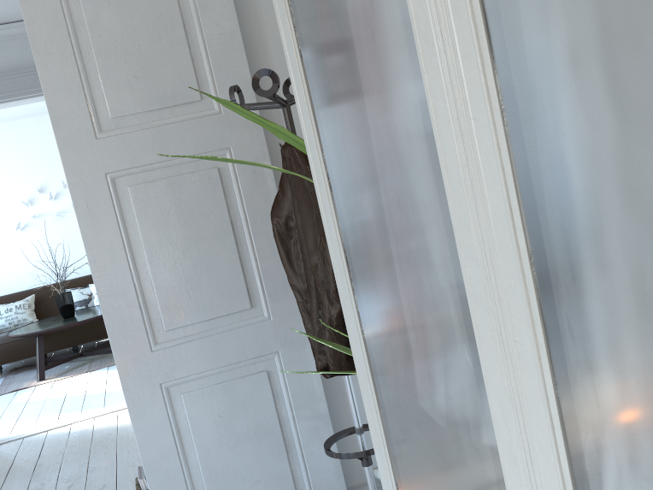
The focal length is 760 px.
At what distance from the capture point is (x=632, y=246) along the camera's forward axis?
265 centimetres

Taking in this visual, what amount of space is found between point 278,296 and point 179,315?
34 centimetres

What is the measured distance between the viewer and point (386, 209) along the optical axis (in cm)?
339

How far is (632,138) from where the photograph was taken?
268 centimetres

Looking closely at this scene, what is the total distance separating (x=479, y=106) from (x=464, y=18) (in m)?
0.06

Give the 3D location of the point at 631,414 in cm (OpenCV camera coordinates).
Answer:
(103, 57, 254)

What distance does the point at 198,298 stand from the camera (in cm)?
255

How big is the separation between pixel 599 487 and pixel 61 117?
2148 millimetres

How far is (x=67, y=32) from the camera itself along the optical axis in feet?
7.95

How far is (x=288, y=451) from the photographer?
2.65 m

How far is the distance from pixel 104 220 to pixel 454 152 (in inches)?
79.5

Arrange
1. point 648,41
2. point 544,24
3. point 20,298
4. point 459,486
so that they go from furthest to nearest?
point 20,298 > point 459,486 > point 544,24 > point 648,41

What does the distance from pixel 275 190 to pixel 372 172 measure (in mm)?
928

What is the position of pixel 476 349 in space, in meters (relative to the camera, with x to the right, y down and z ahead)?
(0.65, 0.45, 3.27)

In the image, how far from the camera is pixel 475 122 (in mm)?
573

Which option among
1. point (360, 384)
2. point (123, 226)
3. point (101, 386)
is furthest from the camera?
point (101, 386)

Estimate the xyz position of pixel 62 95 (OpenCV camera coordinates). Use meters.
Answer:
(-0.84, -0.47, 2.42)

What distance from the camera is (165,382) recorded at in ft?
8.29

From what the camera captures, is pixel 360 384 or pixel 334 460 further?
pixel 334 460

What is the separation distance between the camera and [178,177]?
8.27 feet

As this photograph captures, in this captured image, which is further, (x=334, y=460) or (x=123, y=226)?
(x=334, y=460)

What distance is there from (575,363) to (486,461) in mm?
544
